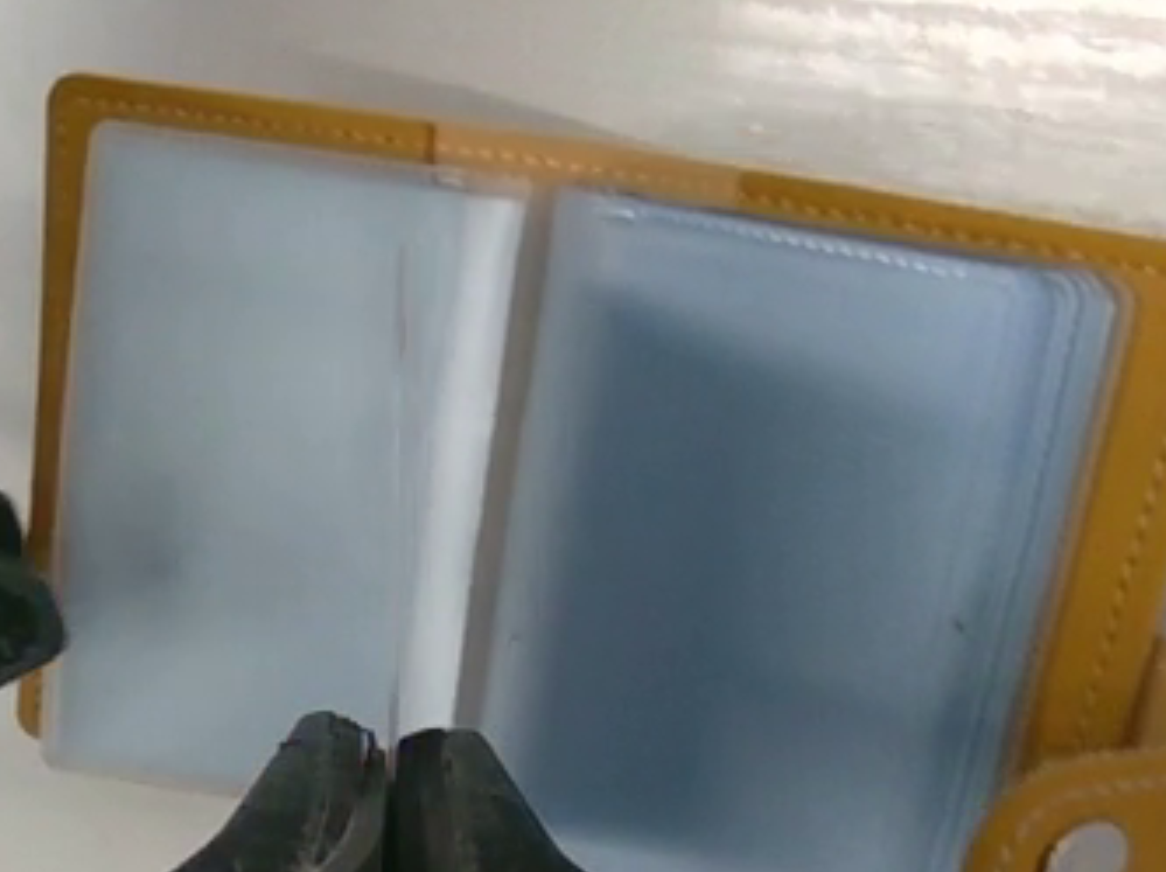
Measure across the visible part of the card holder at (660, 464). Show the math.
True span ≈ 14.6 cm
Edge pixels: (35, 475), (1155, 628)
Span in pixels = √((1155 - 35)² + (628 - 475)²) = 1130 px
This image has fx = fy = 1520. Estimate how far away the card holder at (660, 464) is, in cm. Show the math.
Distance from the camera = focal length × true span / span in pixels = 1520 × 14.6 / 1130 = 19.6 cm
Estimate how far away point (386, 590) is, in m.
0.204
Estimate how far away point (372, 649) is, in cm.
20.5
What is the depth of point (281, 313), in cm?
20.3
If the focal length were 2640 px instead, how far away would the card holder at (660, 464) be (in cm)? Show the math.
Distance from the camera = focal length × true span / span in pixels = 2640 × 14.6 / 1130 = 34.1 cm
